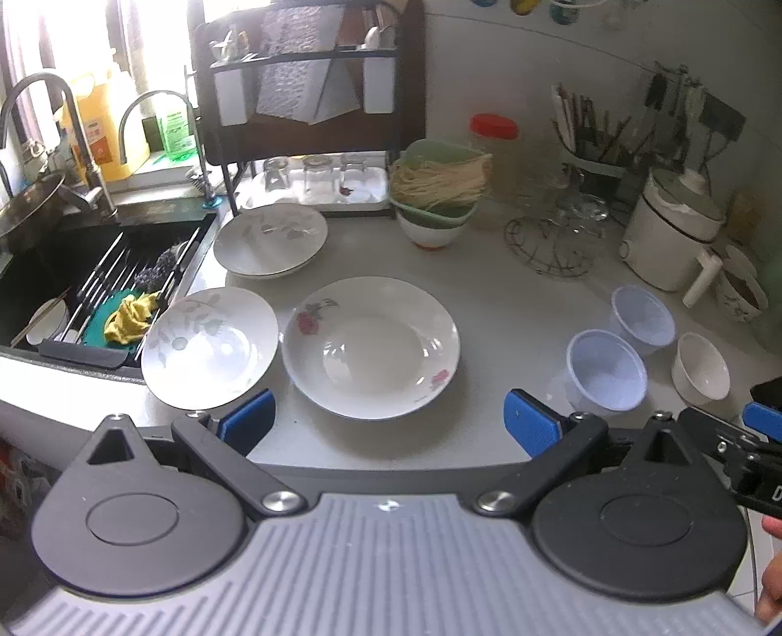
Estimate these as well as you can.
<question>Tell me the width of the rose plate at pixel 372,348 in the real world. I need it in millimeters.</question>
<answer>About 203 millimeters.</answer>
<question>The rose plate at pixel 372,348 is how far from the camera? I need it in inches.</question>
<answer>Looks like 17.4 inches.</answer>
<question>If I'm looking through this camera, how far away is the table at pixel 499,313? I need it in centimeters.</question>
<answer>About 49.7 centimeters from the camera.</answer>
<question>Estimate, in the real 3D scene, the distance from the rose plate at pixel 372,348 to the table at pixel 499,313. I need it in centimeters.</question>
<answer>About 18.6 centimeters, straight-line.</answer>
